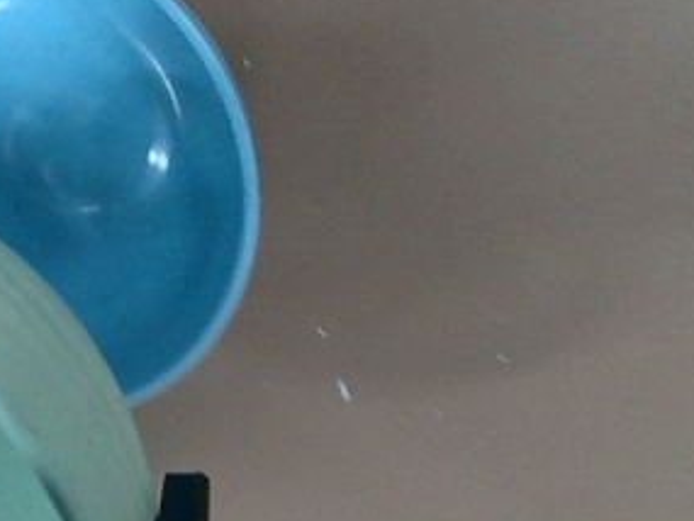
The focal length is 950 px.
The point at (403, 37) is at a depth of 255 mm.
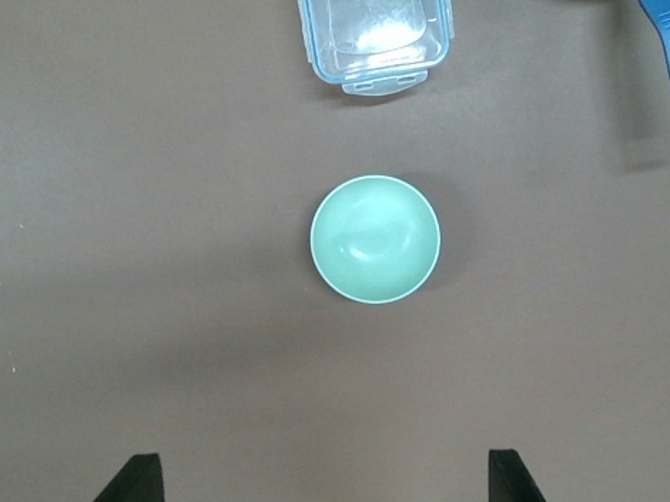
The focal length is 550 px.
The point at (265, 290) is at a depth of 644 mm.
